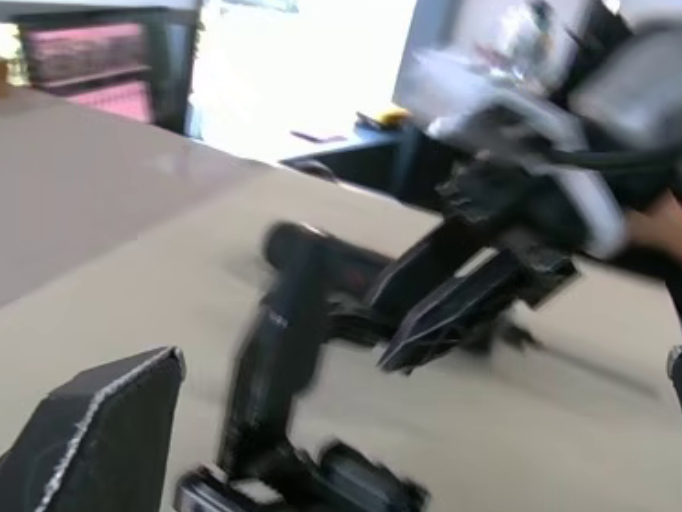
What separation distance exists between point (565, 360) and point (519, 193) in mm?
227

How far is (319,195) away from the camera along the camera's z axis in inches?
26.92

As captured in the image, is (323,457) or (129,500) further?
(323,457)

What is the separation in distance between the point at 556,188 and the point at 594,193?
14 mm

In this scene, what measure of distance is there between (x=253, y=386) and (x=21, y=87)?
2.520 ft

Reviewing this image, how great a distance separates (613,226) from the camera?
0.27 metres

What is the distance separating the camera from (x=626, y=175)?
0.917 ft

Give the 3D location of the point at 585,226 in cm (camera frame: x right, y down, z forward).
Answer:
(9.2, -1.1, 26.9)

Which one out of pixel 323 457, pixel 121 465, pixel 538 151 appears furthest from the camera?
pixel 538 151

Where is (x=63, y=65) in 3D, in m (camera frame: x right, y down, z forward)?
(-0.323, -0.220, 0.880)

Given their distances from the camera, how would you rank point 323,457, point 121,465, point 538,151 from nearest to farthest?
point 121,465, point 323,457, point 538,151

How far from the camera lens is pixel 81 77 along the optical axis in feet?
2.95

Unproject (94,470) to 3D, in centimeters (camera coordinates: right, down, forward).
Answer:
(-2.4, 2.1, 7.0)

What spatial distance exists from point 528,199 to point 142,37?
794 mm

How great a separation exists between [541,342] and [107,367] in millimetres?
428

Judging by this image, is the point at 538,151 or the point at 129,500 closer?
the point at 129,500

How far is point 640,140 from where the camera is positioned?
0.929 ft

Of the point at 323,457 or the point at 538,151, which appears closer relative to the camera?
the point at 323,457

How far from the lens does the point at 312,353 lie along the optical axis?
7.88 inches

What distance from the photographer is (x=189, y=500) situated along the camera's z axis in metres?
0.20

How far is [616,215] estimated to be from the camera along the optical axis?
0.910ft

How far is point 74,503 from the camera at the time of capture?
6.6 centimetres

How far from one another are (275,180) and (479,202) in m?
0.45
